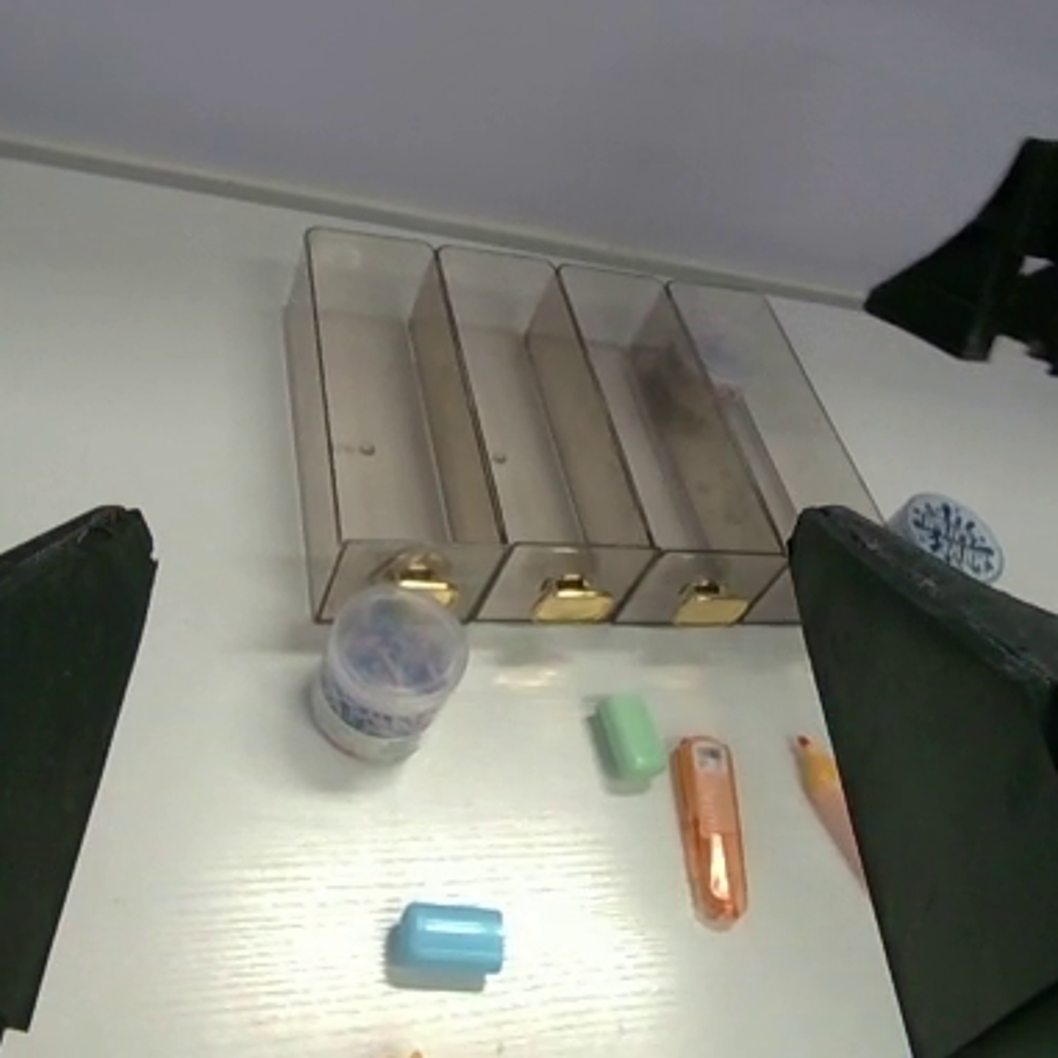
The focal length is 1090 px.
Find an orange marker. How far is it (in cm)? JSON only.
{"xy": [703, 767], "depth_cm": 51.0}
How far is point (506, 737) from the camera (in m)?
0.502
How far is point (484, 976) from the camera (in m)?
0.425
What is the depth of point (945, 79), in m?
0.775
